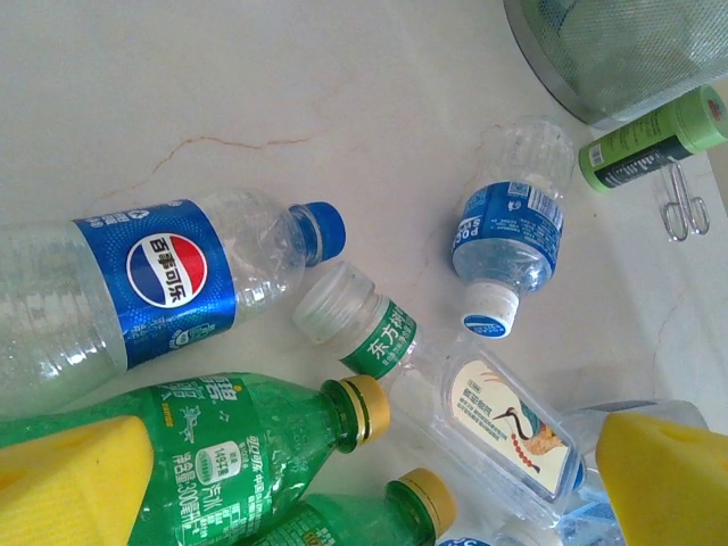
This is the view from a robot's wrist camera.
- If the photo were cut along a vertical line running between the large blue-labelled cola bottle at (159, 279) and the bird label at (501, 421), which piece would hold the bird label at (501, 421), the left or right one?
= right
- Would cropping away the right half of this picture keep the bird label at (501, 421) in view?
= no
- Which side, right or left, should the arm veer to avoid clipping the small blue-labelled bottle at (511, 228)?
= left
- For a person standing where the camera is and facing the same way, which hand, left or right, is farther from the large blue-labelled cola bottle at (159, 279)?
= right
